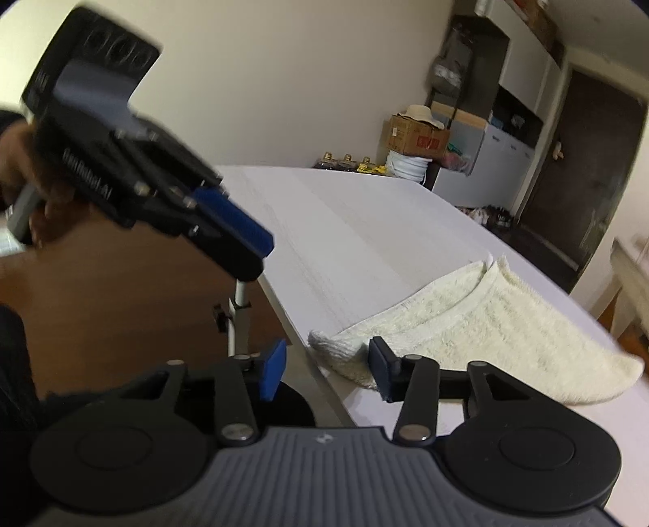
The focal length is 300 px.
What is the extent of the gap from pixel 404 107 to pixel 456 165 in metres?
0.583

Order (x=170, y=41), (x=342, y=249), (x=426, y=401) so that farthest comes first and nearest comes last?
(x=170, y=41)
(x=342, y=249)
(x=426, y=401)

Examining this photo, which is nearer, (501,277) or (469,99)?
(501,277)

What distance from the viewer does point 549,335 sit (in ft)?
0.744

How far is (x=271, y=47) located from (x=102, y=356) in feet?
5.376

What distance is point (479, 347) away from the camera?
0.179 m

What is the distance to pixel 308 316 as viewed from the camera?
19.0 cm

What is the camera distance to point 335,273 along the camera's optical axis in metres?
0.241

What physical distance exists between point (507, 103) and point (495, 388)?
10.338 ft

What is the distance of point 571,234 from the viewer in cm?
232.6

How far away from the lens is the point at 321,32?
51.67 inches

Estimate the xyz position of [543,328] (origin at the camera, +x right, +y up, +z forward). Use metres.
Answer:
(0.212, -0.052, 0.233)

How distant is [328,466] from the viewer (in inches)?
1.91

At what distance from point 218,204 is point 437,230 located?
0.968ft

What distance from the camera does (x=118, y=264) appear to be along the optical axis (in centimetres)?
110.4

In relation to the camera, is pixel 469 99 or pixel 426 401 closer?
pixel 426 401

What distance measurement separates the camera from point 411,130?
5.663 ft

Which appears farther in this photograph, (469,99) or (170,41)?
(469,99)

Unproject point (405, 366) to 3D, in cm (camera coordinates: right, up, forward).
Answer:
(2.8, -3.1, 9.7)

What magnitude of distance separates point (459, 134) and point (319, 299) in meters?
2.494

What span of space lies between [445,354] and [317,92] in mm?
1809

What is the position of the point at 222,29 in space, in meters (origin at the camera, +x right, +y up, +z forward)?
(-0.518, 1.249, 1.083)

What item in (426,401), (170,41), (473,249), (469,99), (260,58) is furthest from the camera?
(469,99)
